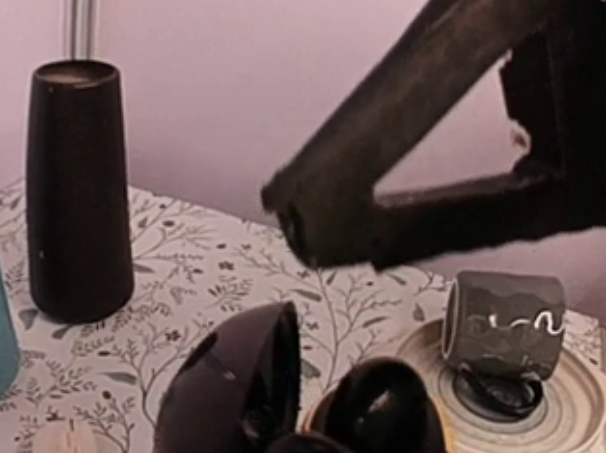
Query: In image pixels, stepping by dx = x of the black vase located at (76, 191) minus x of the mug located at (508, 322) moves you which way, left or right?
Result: left
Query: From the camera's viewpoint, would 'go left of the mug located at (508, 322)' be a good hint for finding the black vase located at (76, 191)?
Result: yes
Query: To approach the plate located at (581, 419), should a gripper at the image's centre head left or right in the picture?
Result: right
